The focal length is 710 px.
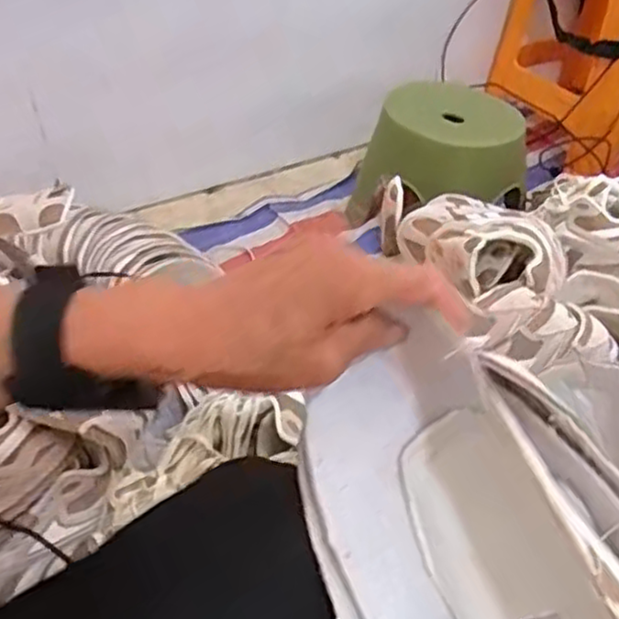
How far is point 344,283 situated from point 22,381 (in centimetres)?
14.4

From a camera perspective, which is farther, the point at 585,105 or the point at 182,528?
the point at 585,105

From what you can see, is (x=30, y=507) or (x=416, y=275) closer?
(x=416, y=275)

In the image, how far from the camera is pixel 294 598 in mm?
404

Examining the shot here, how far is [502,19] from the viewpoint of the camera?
5.443 feet

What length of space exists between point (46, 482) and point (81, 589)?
292mm

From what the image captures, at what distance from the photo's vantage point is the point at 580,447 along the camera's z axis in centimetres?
32.7

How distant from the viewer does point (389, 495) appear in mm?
357

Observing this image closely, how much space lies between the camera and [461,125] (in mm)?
1280

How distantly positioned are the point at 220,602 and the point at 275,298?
0.186m

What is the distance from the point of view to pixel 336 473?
1.165ft

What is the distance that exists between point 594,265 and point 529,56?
3.628ft

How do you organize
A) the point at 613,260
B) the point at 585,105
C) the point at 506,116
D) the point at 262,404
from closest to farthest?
the point at 262,404 < the point at 613,260 < the point at 506,116 < the point at 585,105

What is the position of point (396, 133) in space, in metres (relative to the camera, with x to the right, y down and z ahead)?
(0.164, -0.332, 1.310)

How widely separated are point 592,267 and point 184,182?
1404 millimetres

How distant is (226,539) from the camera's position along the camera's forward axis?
1.288 ft

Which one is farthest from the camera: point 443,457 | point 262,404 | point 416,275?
point 262,404

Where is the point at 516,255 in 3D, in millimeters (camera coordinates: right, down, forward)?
(254, -66, 854)

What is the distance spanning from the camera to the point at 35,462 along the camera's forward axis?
24.61 inches

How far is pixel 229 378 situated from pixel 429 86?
1.096 m

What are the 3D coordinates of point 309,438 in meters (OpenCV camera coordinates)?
(0.000, 0.063, 0.353)

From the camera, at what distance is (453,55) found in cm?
170.6

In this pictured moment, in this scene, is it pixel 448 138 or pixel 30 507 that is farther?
pixel 448 138
